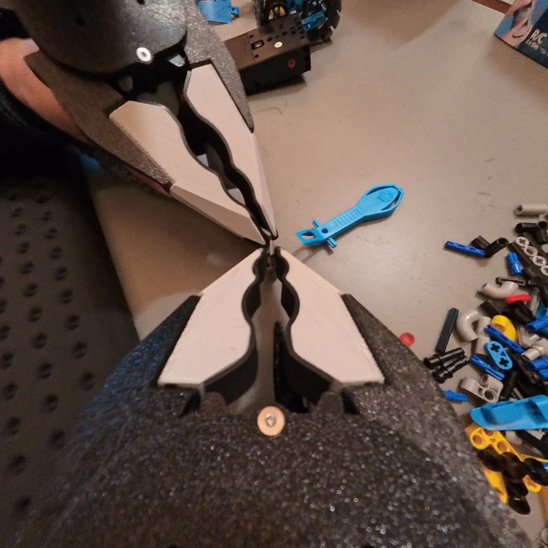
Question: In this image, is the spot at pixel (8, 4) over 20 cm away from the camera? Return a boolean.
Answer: false

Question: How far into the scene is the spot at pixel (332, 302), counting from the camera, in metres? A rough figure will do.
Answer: 0.09 m

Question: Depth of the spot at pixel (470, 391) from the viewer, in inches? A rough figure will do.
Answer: 5 in

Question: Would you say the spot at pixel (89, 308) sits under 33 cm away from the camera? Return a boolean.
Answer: true

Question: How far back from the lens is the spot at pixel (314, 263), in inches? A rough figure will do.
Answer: 7 in

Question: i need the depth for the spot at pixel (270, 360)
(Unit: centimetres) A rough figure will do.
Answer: 15 cm

